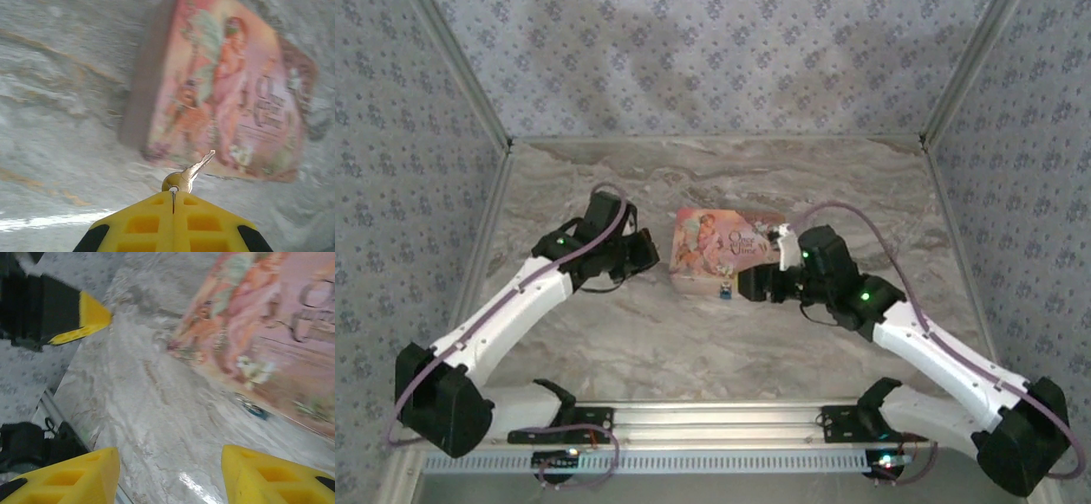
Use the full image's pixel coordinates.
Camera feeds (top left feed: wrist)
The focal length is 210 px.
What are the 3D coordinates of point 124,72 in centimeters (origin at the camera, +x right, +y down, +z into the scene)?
(-5.3, -6.4, 24.2)

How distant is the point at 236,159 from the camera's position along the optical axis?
0.23 metres

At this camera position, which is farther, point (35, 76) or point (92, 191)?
point (92, 191)

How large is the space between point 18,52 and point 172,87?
14.9 cm

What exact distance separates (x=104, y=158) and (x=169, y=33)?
0.499 ft

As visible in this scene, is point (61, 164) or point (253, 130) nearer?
point (61, 164)

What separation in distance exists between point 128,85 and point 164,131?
98mm

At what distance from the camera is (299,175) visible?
0.46m

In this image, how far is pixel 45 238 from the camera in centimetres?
21.4

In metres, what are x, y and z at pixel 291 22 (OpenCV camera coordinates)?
(0.238, -0.204, 0.399)

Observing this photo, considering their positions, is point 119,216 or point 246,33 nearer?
point 119,216

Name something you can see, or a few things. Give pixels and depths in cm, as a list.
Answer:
- pink illustrated box (225,94): 21.0 cm
- key (191,173): 10.8 cm

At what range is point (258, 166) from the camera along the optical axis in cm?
24.8

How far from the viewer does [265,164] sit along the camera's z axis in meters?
0.26

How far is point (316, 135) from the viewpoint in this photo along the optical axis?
19.04 inches

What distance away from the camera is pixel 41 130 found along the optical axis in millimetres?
204

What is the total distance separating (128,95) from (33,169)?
0.415 ft

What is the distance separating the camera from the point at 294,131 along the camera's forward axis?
0.919 feet
